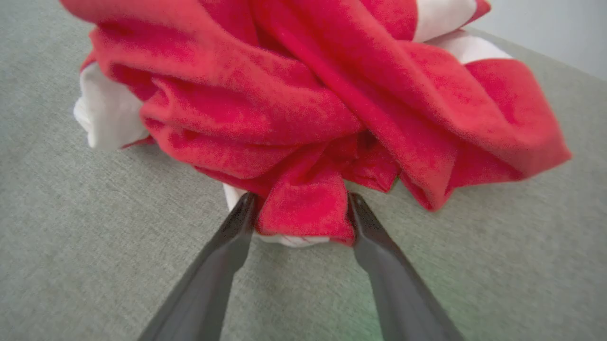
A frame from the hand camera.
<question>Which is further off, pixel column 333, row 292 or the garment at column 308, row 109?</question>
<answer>pixel column 333, row 292</answer>
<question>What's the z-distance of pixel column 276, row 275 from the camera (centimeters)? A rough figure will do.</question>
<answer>10</answer>
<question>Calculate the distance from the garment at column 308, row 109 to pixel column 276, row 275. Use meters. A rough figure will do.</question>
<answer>0.07</answer>
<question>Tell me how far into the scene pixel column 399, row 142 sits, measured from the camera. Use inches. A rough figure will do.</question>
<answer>3</answer>
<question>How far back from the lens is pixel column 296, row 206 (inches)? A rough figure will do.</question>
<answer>4</answer>
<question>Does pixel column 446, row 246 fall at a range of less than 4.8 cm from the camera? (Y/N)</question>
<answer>N.</answer>
